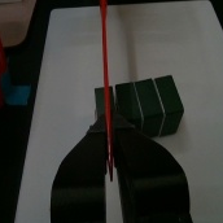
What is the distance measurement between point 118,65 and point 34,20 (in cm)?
16.0

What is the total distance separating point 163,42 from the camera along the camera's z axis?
30.0 cm

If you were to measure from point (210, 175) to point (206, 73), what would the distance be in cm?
10.6

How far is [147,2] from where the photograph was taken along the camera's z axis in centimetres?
33.7

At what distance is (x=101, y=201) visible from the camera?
73mm

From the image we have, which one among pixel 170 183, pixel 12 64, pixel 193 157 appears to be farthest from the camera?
pixel 12 64

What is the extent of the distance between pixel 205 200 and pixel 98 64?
0.593 ft

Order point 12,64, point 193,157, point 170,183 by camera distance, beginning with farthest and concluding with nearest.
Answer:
point 12,64 → point 193,157 → point 170,183

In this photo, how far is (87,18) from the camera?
1.061ft

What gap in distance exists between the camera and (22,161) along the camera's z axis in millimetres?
236

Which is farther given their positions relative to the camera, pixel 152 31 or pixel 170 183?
pixel 152 31

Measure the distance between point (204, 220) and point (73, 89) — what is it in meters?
0.19

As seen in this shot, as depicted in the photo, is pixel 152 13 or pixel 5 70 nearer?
pixel 5 70

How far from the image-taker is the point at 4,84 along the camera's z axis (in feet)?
0.84

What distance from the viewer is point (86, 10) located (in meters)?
0.33

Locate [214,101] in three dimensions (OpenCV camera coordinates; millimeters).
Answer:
(129, -9, 260)

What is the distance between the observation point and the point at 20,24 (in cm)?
32.4

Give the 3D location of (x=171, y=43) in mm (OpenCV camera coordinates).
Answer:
(88, -75, 298)

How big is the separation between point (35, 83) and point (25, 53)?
0.162 ft

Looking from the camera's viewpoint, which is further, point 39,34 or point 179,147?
point 39,34

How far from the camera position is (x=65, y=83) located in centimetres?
27.6

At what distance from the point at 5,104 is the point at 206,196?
25.6 cm

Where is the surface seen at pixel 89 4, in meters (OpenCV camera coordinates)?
(-0.037, -0.138, 0.339)
